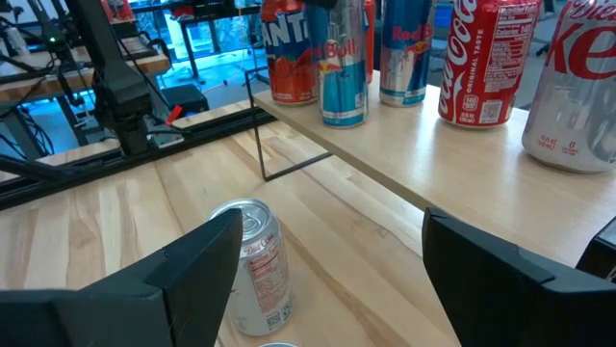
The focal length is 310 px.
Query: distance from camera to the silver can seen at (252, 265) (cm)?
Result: 24.4 cm
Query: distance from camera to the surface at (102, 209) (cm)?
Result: 50.3 cm
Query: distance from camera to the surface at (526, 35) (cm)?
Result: 25.1 cm
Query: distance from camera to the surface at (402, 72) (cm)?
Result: 34.0 cm
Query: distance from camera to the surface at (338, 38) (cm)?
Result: 27.5 cm
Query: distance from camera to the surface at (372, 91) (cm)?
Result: 41.3 cm
